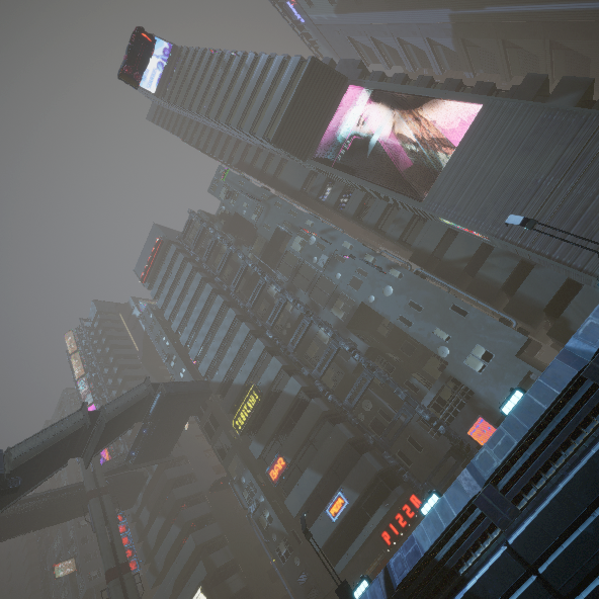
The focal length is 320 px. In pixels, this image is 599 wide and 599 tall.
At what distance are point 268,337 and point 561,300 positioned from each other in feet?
80.5

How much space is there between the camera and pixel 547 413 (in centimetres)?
1135

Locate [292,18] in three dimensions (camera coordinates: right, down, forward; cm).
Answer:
(-143, -5830, 6558)

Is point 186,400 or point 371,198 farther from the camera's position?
point 186,400

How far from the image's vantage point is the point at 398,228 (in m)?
30.6

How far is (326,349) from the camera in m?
29.7

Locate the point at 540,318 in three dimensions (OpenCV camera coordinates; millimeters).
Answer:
(18089, 1361, 24665)

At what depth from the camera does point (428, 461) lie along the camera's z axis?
2481cm

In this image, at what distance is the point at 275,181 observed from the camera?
43.7 meters

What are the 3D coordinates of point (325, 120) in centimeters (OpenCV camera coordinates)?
(271, -1908, 3405)

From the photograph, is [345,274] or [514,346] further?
[345,274]

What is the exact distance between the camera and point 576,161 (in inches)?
804

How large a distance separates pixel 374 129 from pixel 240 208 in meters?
21.1

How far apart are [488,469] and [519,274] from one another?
17.4m

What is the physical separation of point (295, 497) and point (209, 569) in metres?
18.6

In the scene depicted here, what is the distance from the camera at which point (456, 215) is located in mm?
24493

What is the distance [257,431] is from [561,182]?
3159 cm

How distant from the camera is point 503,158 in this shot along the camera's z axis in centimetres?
2302

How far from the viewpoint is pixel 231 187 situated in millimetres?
45403

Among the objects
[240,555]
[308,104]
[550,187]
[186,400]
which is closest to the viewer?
[550,187]

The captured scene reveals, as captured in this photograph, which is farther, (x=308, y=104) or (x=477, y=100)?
(x=308, y=104)

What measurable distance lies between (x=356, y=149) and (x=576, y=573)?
52.0 metres

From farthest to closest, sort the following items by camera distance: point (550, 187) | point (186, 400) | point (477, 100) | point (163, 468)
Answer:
point (163, 468), point (186, 400), point (477, 100), point (550, 187)
